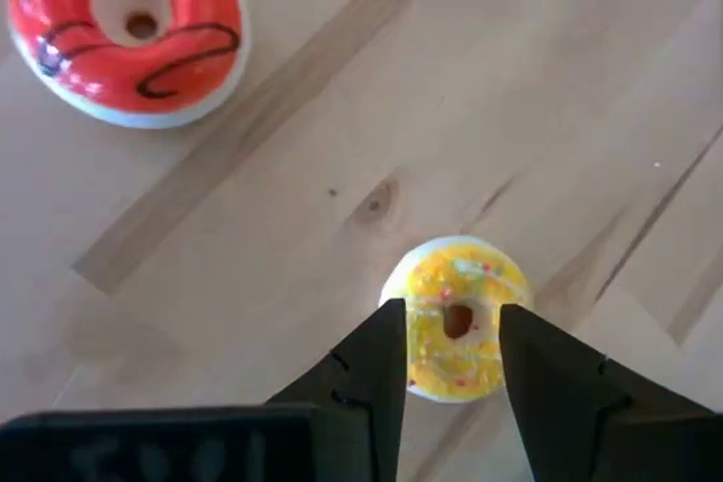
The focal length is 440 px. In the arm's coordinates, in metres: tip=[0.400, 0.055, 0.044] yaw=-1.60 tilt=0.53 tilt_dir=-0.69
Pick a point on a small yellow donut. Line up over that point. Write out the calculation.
Small yellow donut: pixel (454, 328)
Where the gripper would land: (425, 311)
Offset right in the image ≈ 0.010 m
Offset up in the image ≈ -0.006 m
Image right, in the arm's axes = (cos(yaw), sin(yaw)) = (cos(-1.60), sin(-1.60)) = (-0.029, -1.000)
Image up, in the arm's axes = (-sin(yaw), cos(yaw)) = (1.000, -0.029)
Move = offset right × image right + offset up × image up = 0.010 × (-0.029, -1.000) + (-0.006) × (1.000, -0.029) = (-0.006, -0.010) m
Target = tip + move = (0.400, 0.055) + (-0.006, -0.010) = (0.394, 0.045) m
Length of the move = √((-0.006)² + (-0.010)²) = 0.012 m
Lined up before the move (within 0.02 m)? 0.012 < 0.02, so yes
